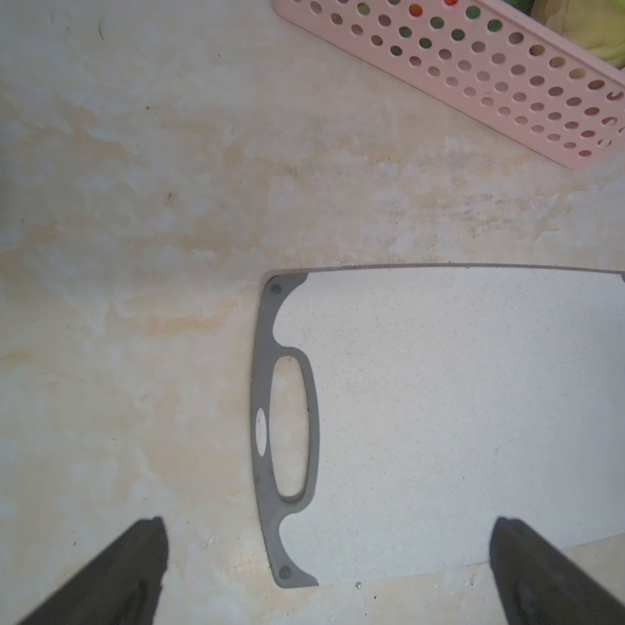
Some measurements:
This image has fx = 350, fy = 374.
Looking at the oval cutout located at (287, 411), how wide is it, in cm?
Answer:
The oval cutout located at (287, 411) has a width of 2.6 centimetres.
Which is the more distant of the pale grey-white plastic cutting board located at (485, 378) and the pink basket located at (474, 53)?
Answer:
Of the pale grey-white plastic cutting board located at (485, 378) and the pink basket located at (474, 53), the one sitting further away is the pale grey-white plastic cutting board.
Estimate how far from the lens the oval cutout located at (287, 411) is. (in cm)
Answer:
The distance between the lens and the oval cutout located at (287, 411) is 23.5 centimetres.
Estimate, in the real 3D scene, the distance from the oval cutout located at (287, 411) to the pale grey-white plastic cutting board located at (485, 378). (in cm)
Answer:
Straight-line distance, the oval cutout located at (287, 411) to the pale grey-white plastic cutting board located at (485, 378): 15.1 centimetres.
